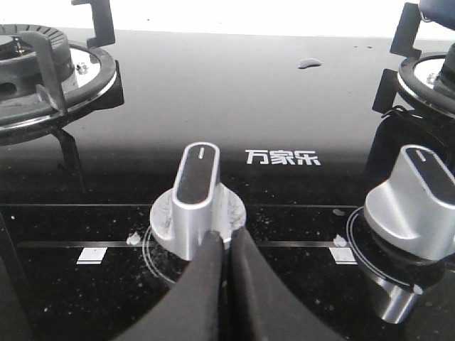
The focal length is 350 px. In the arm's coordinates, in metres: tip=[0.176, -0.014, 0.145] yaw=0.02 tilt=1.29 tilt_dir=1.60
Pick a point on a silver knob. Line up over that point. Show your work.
Silver knob: at (196, 202)
Spot straight below the gripper: (224, 318)
Error right in the image ≈ -0.012 m
Error up in the image ≈ 0.020 m
Image right, in the arm's axes = (cos(yaw), sin(yaw)) = (cos(0.02), sin(0.02)) = (1.000, 0.020)
Image up, in the arm's axes = (-sin(yaw), cos(yaw)) = (-0.020, 1.000)
Move = error right × image right + error up × image up = -0.012 × (1.000, 0.020) + 0.020 × (-0.020, 1.000) = (-0.012, 0.020) m
Target = tip + move = (0.176, -0.014) + (-0.012, 0.020) = (0.164, 0.006) m
Length of the move = √((-0.012)² + 0.020²) = 0.023 m
Lined up to begin with (within 0.02 m)? 0.023 ≥ 0.02, so no
